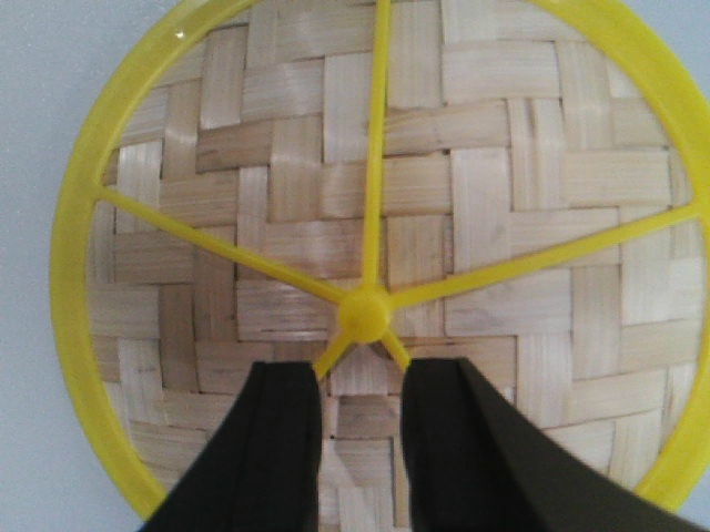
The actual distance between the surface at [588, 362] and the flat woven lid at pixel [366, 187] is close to 8 cm.
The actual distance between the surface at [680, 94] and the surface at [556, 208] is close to 5 cm.
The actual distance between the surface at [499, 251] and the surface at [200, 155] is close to 9 cm.
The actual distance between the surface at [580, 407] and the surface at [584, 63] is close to 10 cm.
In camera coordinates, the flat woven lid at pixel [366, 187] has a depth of 15 cm.
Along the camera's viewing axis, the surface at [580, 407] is 16 cm out.
